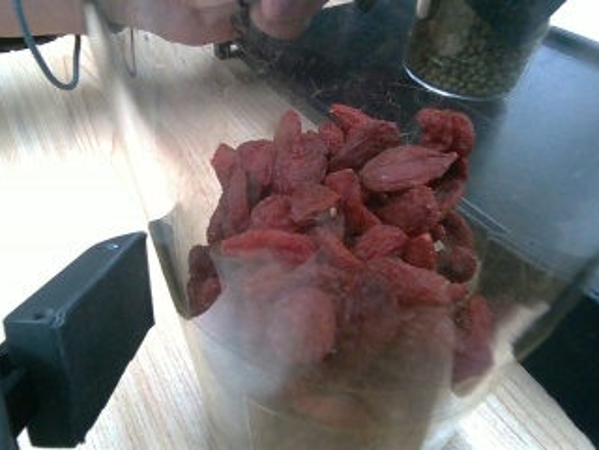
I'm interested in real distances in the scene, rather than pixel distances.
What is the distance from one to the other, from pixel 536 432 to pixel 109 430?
11.7cm

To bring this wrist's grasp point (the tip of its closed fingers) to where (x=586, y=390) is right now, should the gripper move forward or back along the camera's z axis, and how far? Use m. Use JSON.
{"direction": "back", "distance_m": 0.041}

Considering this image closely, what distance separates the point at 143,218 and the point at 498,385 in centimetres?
14.1

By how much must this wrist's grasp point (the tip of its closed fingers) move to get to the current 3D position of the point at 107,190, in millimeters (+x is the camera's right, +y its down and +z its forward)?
(-90, -22, 66)

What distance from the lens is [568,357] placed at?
0.07 metres

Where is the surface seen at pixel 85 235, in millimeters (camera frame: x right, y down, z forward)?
(-85, 4, 158)

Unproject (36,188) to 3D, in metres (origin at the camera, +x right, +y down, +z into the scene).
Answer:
(-0.118, -0.016, 0.177)

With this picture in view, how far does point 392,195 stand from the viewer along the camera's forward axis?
6.5 centimetres

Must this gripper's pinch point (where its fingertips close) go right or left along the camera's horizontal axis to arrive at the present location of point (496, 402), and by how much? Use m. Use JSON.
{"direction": "right", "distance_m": 0.053}

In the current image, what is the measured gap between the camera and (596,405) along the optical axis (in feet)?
0.23

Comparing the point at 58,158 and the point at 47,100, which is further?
the point at 47,100

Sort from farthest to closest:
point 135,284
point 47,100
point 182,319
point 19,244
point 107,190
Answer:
point 47,100
point 107,190
point 19,244
point 182,319
point 135,284

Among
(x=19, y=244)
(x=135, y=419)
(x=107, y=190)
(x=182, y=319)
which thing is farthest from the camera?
(x=107, y=190)

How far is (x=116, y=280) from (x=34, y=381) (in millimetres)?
20

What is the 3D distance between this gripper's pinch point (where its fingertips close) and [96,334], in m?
0.06

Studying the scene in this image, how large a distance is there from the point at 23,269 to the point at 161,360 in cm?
6.8

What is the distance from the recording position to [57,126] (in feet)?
0.70

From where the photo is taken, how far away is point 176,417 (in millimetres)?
112

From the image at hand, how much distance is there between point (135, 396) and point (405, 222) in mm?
96

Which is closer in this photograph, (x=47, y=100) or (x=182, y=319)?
(x=182, y=319)

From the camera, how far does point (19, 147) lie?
19.9cm

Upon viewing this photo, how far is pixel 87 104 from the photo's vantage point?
0.23 metres

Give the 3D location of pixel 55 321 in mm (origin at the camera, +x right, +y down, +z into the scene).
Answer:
(-34, 13, 55)

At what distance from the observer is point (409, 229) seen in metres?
0.06

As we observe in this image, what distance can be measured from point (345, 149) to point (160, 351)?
93 mm

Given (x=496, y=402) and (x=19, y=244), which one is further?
(x=19, y=244)

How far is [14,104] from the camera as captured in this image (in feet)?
0.75
